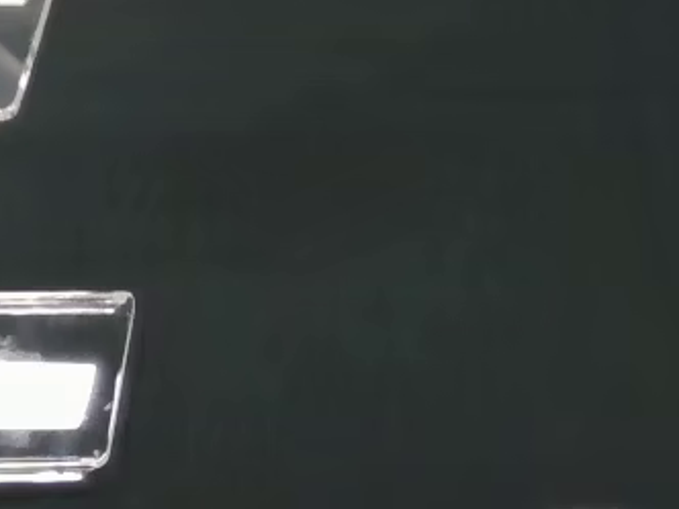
depth order point (487,11) vs point (56,375) - farther: point (487,11)
farther item, point (37,111) vs point (260,330): point (37,111)
point (665,415) z distance from camera (millimetres): 539
